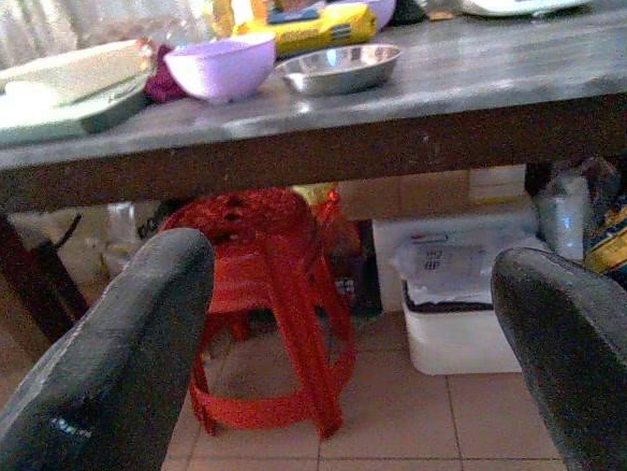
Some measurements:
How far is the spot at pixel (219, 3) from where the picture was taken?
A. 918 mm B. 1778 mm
A.
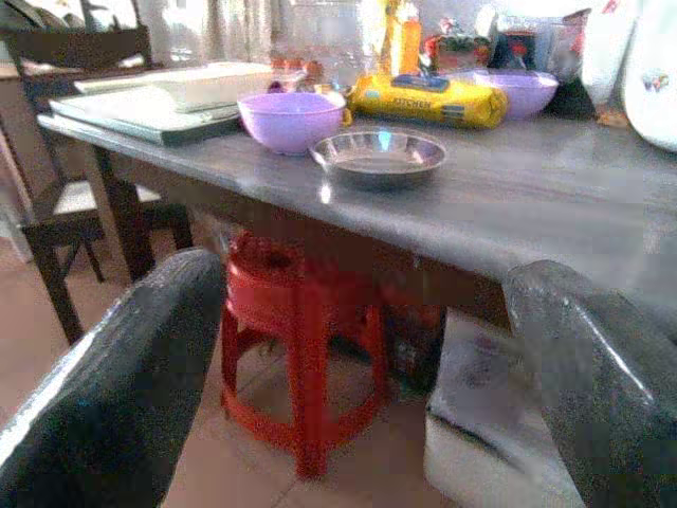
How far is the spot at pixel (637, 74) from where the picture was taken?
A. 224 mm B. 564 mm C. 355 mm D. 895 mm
B.
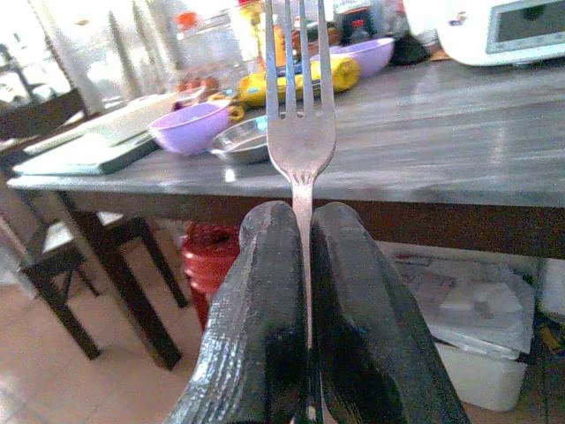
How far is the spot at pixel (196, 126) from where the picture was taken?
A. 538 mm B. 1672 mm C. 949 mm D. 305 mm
A.
